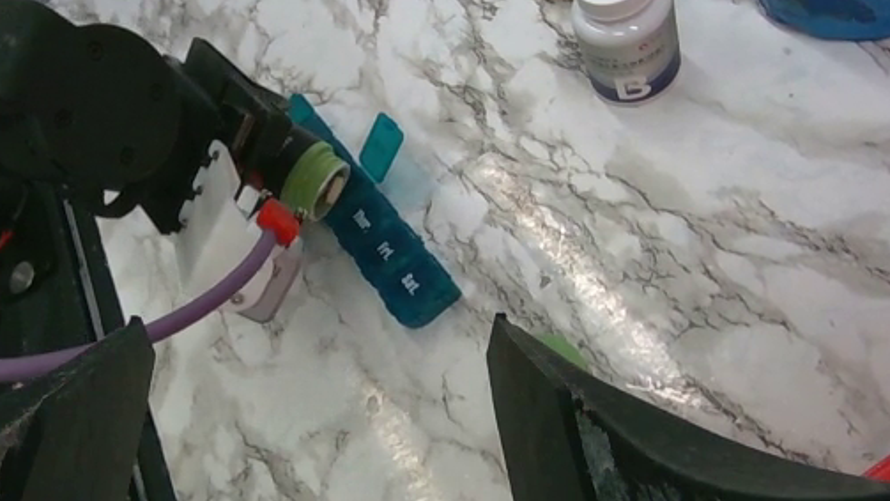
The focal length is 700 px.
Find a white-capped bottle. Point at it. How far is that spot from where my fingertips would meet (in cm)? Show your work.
Where the fingertips would meet: pixel (317, 345), depth ≈ 14.9 cm
White-capped bottle: pixel (627, 32), depth ≈ 34.8 cm
Forward = object depth - fingertip depth = 34.8 - 14.9 = 19.9 cm
Right of the fingertips ≈ 14.8 cm
Down from the fingertips ≈ -13.1 cm
Straight-line distance = √(forward² + right² + down²) = √(19.9² + 14.8² + (-13.1)²) = 28.0 cm
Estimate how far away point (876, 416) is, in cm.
29.9
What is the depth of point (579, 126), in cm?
41.5
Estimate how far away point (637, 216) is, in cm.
38.0
